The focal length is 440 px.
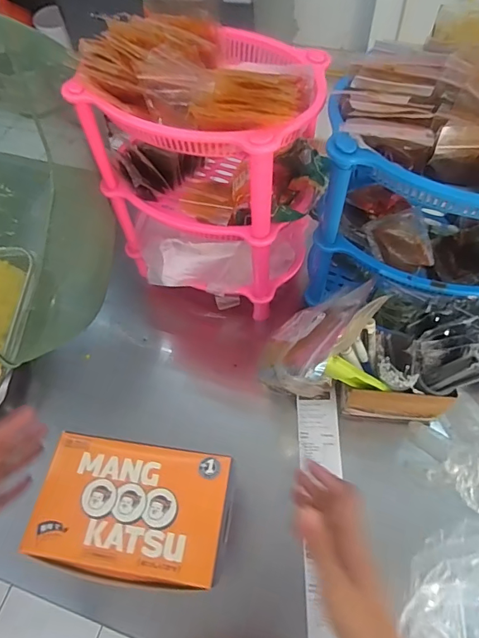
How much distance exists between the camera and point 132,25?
48.6 centimetres

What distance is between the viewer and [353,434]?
0.650 meters

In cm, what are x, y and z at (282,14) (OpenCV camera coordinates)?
(20.1, -143.3, 203.9)

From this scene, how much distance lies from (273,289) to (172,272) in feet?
0.508

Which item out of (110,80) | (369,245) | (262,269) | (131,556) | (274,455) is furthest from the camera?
(274,455)

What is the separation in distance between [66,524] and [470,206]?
0.468 m

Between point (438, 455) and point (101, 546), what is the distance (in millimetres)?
430

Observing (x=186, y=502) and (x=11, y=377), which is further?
(x=11, y=377)

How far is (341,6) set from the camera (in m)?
2.142

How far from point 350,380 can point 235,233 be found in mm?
227

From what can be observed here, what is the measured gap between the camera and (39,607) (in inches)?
50.82

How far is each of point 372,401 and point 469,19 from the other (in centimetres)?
44.0

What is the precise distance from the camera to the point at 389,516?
1.901 ft

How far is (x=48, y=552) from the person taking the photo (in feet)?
1.275

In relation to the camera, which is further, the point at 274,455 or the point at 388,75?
the point at 274,455

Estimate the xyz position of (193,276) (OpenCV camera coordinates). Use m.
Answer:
(-0.070, -0.066, 0.672)

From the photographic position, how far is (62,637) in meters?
1.280

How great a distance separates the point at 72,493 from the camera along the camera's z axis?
41.4cm

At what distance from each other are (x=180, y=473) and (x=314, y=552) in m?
0.138

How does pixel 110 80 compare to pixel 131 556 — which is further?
pixel 110 80

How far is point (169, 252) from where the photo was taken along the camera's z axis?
66.1cm

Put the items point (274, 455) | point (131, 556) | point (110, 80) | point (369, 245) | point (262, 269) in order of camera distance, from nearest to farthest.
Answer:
point (131, 556) → point (110, 80) → point (369, 245) → point (262, 269) → point (274, 455)

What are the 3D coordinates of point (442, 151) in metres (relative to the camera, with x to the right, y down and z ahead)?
(0.175, -0.144, 0.376)
